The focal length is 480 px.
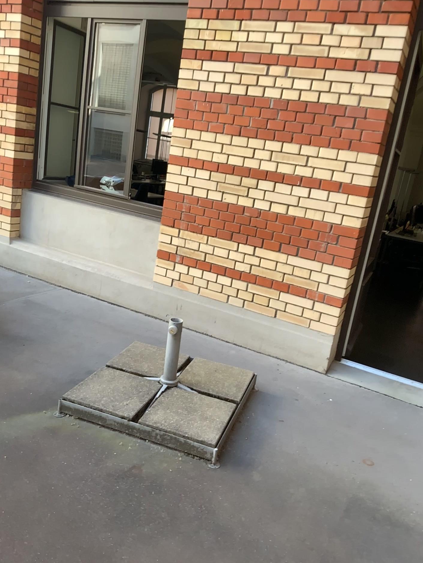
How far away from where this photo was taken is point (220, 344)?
3.69 metres

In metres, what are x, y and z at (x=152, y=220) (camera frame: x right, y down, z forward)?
(-0.50, -0.52, 4.09)

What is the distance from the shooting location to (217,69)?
3.49m

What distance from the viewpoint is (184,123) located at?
146 inches

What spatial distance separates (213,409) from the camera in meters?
2.56

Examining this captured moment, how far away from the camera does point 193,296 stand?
3884 mm

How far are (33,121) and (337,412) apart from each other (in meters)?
3.77

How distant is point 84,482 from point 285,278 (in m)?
2.01

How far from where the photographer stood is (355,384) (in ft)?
11.1

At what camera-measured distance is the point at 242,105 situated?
345 cm

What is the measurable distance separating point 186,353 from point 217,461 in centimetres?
126

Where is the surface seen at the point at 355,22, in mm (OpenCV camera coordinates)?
(911, -1639, 3033)

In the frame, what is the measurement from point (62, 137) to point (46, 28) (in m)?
0.97

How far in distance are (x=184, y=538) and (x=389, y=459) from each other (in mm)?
1259

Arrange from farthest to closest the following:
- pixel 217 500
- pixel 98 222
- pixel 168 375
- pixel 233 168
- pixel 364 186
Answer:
pixel 98 222, pixel 233 168, pixel 364 186, pixel 168 375, pixel 217 500

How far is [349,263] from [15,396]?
2237 millimetres

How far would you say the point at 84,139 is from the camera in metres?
4.55

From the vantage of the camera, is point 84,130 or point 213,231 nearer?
point 213,231

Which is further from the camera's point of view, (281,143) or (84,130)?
(84,130)

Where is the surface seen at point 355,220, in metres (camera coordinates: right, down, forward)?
(0.97, -0.41, 3.23)

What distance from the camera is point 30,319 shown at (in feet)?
12.0

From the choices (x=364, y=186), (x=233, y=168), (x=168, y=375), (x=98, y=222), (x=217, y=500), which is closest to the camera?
(x=217, y=500)

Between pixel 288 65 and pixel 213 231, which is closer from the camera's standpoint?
pixel 288 65
